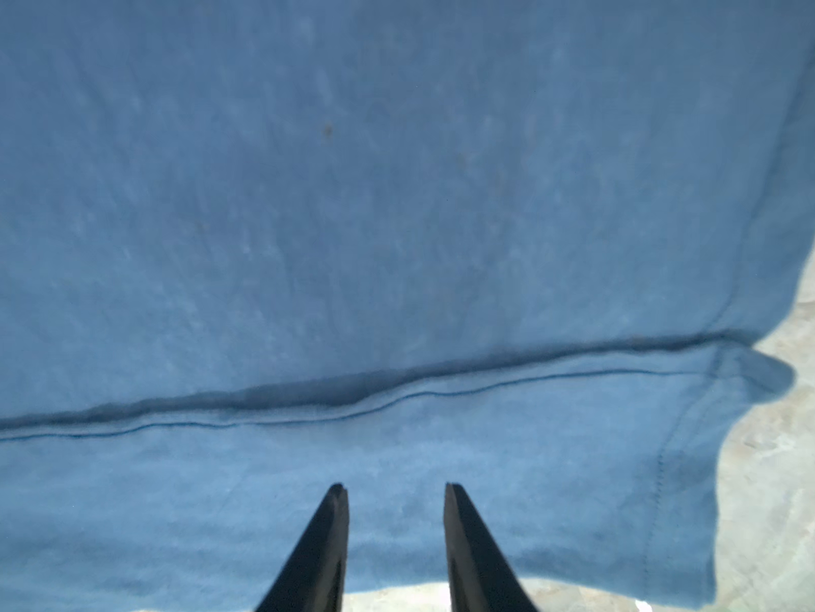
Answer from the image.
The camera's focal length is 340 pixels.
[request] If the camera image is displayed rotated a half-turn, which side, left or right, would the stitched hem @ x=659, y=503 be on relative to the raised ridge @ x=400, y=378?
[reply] left
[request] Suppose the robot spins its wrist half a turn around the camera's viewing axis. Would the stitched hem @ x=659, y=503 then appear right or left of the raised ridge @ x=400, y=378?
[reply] left
